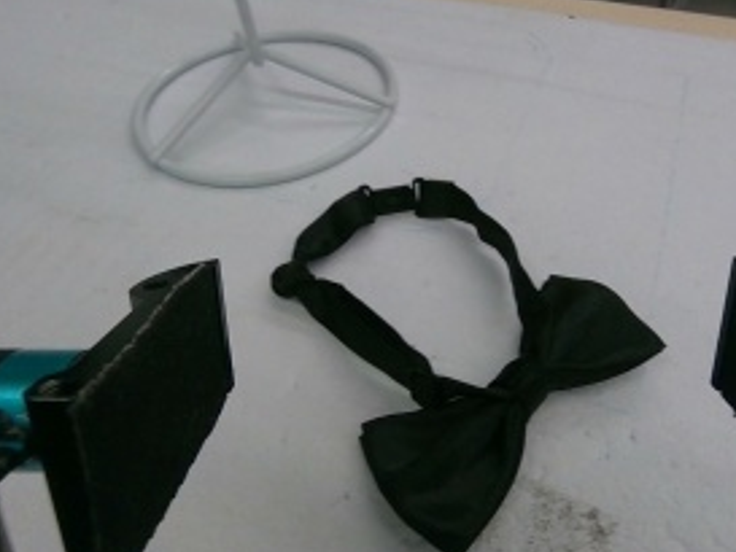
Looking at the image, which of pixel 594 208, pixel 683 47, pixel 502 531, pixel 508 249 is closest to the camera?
pixel 502 531

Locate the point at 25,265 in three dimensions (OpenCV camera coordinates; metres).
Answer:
(-0.140, -0.005, 0.250)

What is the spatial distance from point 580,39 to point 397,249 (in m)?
0.194

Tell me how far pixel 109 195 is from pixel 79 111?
0.260ft

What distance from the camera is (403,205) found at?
9.65 inches

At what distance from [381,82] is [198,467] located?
21.7 cm

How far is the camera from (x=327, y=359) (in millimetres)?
205

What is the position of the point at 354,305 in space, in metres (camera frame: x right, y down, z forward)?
(-0.004, 0.010, 0.204)

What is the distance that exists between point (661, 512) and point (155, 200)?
23.1 cm

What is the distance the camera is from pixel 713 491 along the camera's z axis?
0.530ft

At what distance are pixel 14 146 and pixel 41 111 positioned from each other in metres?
0.030

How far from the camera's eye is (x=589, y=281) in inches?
7.77

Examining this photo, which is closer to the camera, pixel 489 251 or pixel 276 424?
pixel 276 424

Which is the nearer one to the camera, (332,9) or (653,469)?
(653,469)

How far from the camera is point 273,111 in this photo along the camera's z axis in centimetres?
30.7

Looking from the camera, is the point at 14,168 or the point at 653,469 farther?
the point at 14,168

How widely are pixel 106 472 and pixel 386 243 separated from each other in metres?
0.178

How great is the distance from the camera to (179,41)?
0.365 metres

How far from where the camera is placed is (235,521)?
6.79 inches

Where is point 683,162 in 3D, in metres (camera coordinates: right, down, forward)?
(0.142, -0.051, 0.252)

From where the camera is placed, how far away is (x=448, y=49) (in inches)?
13.12

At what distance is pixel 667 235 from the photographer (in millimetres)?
225

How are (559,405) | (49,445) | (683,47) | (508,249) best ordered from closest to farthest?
(49,445), (559,405), (508,249), (683,47)
